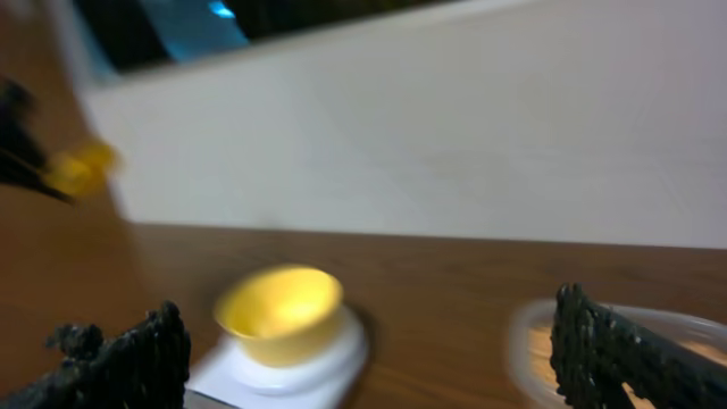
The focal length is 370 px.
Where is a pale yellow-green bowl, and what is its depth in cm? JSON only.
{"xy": [278, 311], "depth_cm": 41.3}
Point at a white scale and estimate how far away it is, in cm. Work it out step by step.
Pixel: (248, 385)
Endpoints: (197, 392), (367, 350)
Size in pixels = sqrt((367 - 197)^2 + (392 - 350)^2) = 175 px
Real size ≈ 17.1 cm
Distance = focal length * real size / size in pixels = 370 * 17.1 / 175 = 36.2 cm
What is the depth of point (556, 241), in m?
0.582
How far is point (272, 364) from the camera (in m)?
0.344
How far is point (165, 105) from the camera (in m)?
0.795
